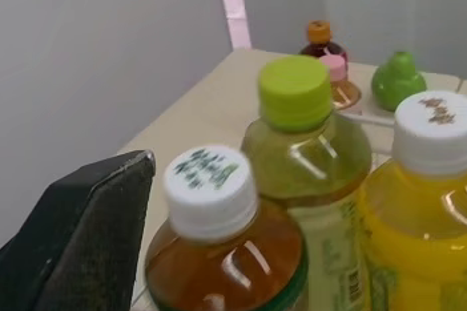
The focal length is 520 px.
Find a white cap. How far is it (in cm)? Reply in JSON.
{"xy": [212, 198], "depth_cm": 18.8}
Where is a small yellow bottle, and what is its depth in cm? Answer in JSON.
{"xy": [439, 207], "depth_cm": 18.1}
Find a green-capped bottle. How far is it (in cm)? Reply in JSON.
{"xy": [309, 154], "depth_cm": 23.7}
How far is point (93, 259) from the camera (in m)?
0.070
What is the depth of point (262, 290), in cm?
19.1
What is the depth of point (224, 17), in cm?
105.1
